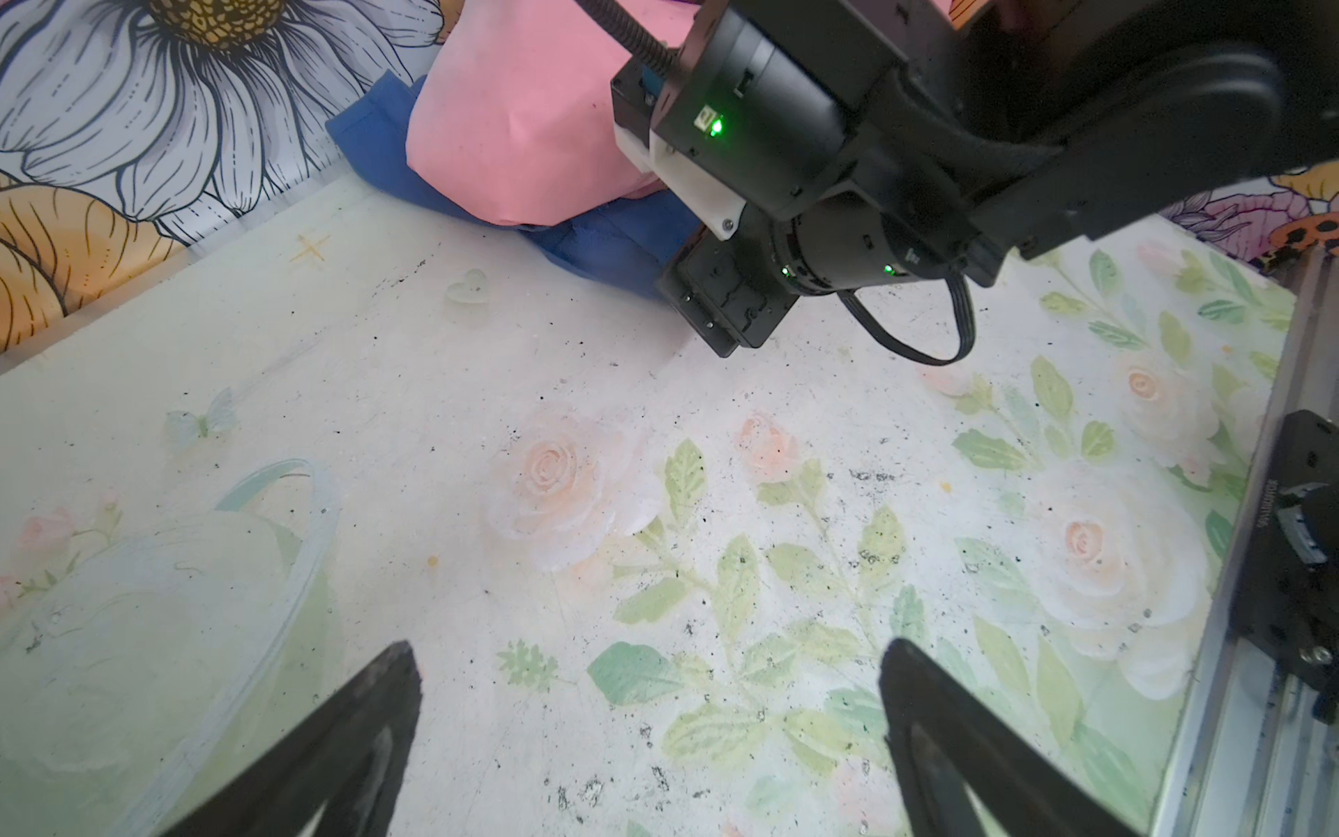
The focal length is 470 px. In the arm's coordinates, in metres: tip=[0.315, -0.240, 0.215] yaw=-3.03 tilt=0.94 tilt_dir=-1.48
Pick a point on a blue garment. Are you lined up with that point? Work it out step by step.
Blue garment: at (616, 245)
Spot straight below the gripper: (638, 668)
Gap right in the image ≈ -0.021 m
Gap up in the image ≈ 0.281 m
Image right, in the arm's axes = (cos(yaw), sin(yaw)) = (cos(-3.03), sin(-3.03)) = (-0.994, -0.111)
Image up, in the arm's axes = (-sin(yaw), cos(yaw)) = (0.111, -0.994)
Move = gap right * image right + gap up * image up = -0.021 * (-0.994, -0.111) + 0.281 * (0.111, -0.994) = (0.052, -0.277) m
New position = tip + move = (0.315, -0.240) + (0.052, -0.277) = (0.367, -0.517) m
Length of the move = sqrt(0.052^2 + (-0.277)^2) = 0.282 m
Lined up (within 0.02 m)? 0.282 >= 0.02, so no
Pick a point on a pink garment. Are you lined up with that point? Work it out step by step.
Pink garment: at (509, 146)
Spot straight below the gripper: (638, 668)
Gap right in the image ≈ -0.090 m
Gap up in the image ≈ 0.289 m
Image right, in the arm's axes = (cos(yaw), sin(yaw)) = (cos(-3.03), sin(-3.03)) = (-0.994, -0.111)
Image up, in the arm's axes = (-sin(yaw), cos(yaw)) = (0.111, -0.994)
Move = gap right * image right + gap up * image up = -0.090 * (-0.994, -0.111) + 0.289 * (0.111, -0.994) = (0.122, -0.277) m
New position = tip + move = (0.315, -0.240) + (0.122, -0.277) = (0.437, -0.517) m
Length of the move = sqrt(0.122^2 + (-0.277)^2) = 0.303 m
Lined up (within 0.02 m)? 0.303 >= 0.02, so no
